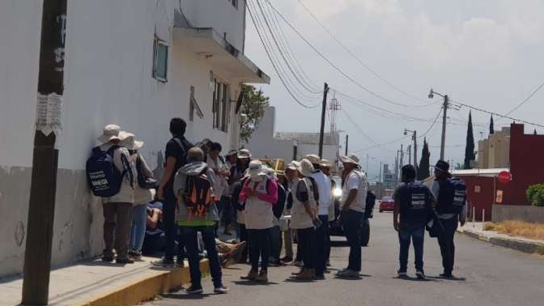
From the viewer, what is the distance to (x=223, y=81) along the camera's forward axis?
2342 cm

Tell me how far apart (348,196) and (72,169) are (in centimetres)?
440

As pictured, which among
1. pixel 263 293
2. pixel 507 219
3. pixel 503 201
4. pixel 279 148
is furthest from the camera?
pixel 279 148

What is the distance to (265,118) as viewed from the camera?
77.5m

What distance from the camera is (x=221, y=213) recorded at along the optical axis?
17021 millimetres

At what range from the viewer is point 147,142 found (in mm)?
15731

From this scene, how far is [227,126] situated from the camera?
24250mm

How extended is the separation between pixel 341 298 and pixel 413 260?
7592 millimetres

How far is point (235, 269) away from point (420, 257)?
2.95 meters

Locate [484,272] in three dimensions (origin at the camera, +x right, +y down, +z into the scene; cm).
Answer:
(382, 215, 1582)

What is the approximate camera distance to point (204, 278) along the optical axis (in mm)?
12840

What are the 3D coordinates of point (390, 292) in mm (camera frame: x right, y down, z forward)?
(1567, 1846, 11627)

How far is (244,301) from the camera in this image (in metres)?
10.3

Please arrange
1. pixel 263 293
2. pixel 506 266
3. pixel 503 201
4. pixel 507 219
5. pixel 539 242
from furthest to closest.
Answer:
pixel 503 201
pixel 507 219
pixel 539 242
pixel 506 266
pixel 263 293

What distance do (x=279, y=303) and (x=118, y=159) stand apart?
3416 millimetres

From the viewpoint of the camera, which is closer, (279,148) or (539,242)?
(539,242)

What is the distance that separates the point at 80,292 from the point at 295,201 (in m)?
4.67

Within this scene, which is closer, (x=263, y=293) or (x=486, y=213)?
(x=263, y=293)

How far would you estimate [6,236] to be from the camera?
397 inches

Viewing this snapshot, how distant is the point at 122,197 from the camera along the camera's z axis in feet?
39.3

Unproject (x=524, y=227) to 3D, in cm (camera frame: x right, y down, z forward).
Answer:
(940, 276, 3280)

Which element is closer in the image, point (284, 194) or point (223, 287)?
point (223, 287)

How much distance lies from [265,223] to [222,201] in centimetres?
471
